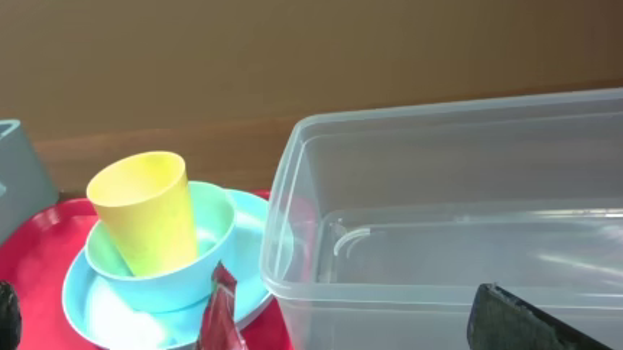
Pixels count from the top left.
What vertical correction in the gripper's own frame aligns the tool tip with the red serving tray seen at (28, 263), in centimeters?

Down by 22.0cm.

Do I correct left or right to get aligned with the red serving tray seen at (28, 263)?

Left.

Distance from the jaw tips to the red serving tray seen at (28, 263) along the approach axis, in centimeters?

27.1cm.

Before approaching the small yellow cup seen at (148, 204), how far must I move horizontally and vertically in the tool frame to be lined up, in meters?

Left by 0.067m / down by 0.105m.

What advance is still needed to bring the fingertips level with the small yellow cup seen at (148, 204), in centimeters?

19.7cm.

